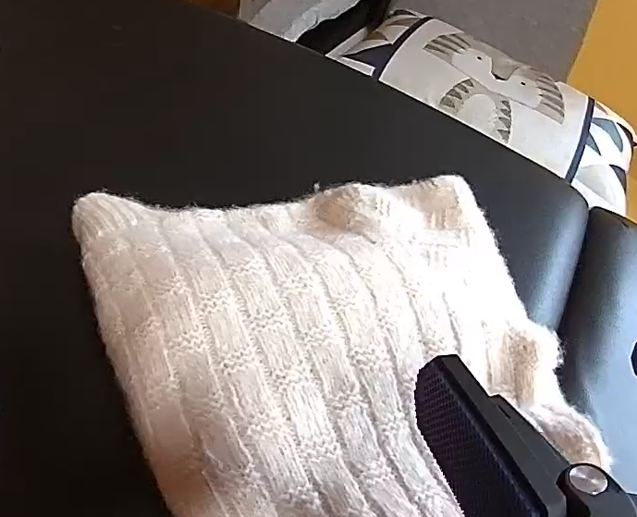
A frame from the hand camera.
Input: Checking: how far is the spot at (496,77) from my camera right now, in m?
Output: 0.845 metres
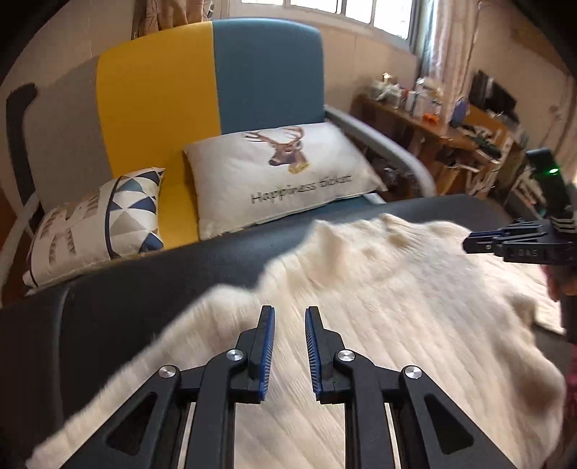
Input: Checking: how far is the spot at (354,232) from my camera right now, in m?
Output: 0.251 metres
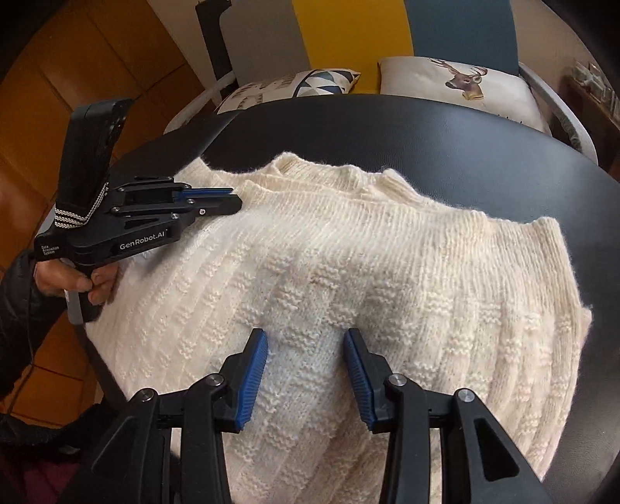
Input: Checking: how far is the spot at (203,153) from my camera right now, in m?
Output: 0.349 metres
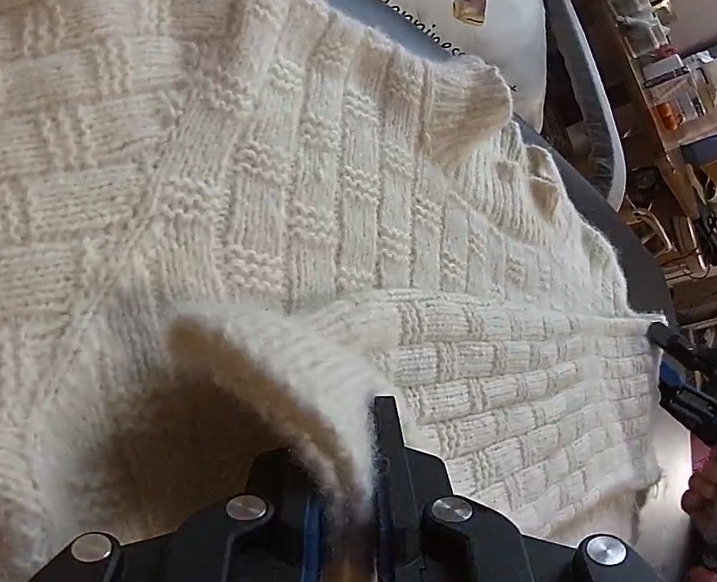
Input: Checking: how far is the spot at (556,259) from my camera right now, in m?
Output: 0.291 metres
